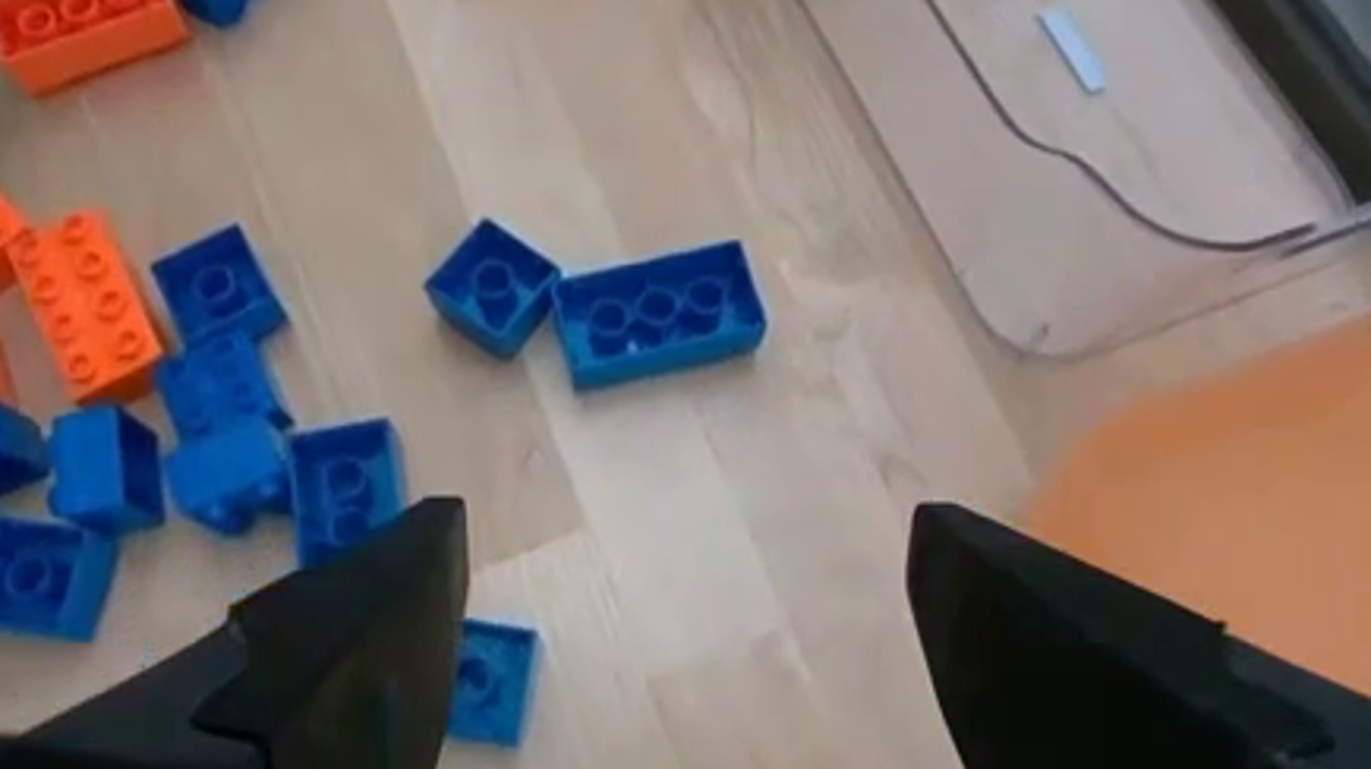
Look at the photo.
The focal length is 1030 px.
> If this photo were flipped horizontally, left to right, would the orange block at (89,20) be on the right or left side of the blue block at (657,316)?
right
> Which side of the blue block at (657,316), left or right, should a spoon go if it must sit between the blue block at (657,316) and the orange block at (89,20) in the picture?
left
